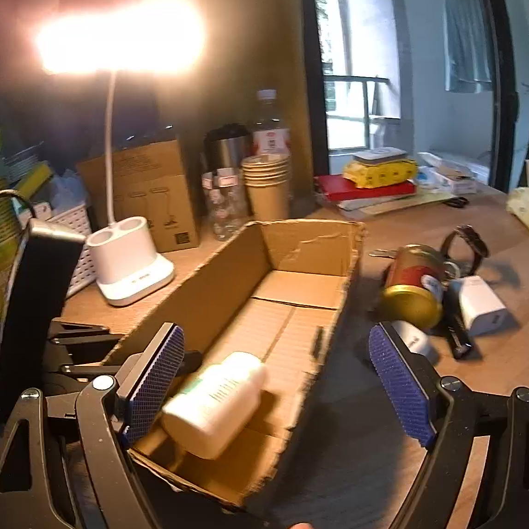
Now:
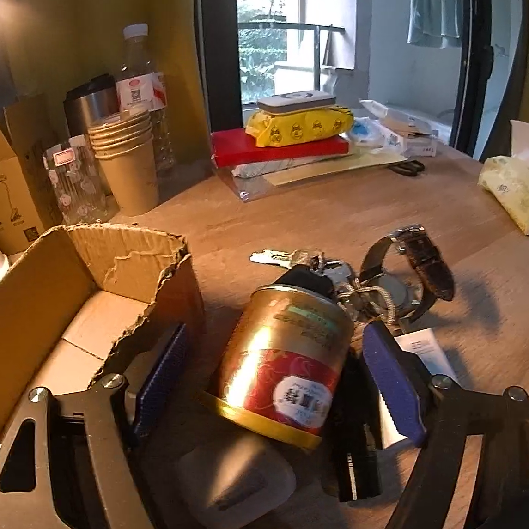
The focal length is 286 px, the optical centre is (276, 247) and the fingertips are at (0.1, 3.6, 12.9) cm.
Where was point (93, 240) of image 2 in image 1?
[284, 231]
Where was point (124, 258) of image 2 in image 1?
[309, 242]
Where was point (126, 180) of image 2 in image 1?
[272, 204]
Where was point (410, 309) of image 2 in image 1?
[468, 270]
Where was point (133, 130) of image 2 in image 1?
[281, 169]
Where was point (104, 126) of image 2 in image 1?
[258, 163]
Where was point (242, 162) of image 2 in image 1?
[346, 199]
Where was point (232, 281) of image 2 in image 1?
[364, 265]
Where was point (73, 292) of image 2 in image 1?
[257, 269]
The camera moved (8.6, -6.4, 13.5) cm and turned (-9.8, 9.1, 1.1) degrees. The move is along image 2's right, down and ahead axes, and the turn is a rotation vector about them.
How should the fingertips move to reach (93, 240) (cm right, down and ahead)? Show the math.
Match in image 1: (284, 231)
Lens distortion: too large to triangulate
Depth by eye ≈ 16.4 cm
Right of the camera ≈ -12.3 cm
Down from the camera ≈ -0.4 cm
Offset = (right, down, depth) - fingertips = (-12.3, -0.4, 16.4) - (0.1, 3.6, 12.9) = (-12.4, -4.0, 3.5) cm
Between the fingers? no
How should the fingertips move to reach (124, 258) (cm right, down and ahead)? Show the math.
Match in image 1: (309, 242)
Lens distortion: too large to triangulate
Depth by eye ≈ 16.3 cm
Right of the camera ≈ -9.7 cm
Down from the camera ≈ 0.8 cm
Offset = (right, down, depth) - fingertips = (-9.7, 0.8, 16.3) - (0.1, 3.6, 12.9) = (-9.8, -2.8, 3.4) cm
Between the fingers? no
